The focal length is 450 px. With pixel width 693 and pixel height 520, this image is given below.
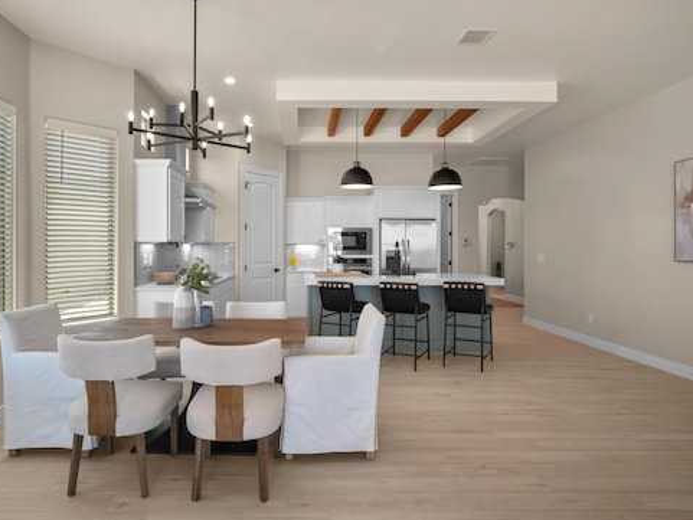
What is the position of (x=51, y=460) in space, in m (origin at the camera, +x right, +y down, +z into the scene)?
(-1.82, 1.23, 2.60)

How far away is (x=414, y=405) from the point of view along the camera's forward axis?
379cm

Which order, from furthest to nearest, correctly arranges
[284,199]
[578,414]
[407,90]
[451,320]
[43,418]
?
[284,199] → [451,320] → [407,90] → [578,414] → [43,418]

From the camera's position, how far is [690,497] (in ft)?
8.50

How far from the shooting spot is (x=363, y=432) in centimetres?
275

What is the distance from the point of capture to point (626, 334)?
18.5ft

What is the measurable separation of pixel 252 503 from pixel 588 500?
1746 millimetres

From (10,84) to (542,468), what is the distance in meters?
4.66

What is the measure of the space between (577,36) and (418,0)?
148cm

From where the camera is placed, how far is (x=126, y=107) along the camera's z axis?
406 centimetres

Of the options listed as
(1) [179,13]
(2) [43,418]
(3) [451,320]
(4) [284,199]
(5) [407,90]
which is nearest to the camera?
(2) [43,418]

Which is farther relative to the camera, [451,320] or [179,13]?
[451,320]

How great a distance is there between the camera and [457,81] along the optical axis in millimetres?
4711

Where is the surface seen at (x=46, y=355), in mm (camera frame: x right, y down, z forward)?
(-1793, 569, 2508)

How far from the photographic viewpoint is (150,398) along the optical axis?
92.8 inches

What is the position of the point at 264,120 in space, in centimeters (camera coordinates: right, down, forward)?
(-113, -191, 596)

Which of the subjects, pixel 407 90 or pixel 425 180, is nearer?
pixel 407 90

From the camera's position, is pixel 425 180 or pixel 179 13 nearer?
pixel 179 13

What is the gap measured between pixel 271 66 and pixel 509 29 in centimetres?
206

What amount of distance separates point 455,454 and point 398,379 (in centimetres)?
158

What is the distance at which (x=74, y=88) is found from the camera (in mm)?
3737

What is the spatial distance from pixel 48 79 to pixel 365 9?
108 inches

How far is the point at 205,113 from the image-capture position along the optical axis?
18.0 feet
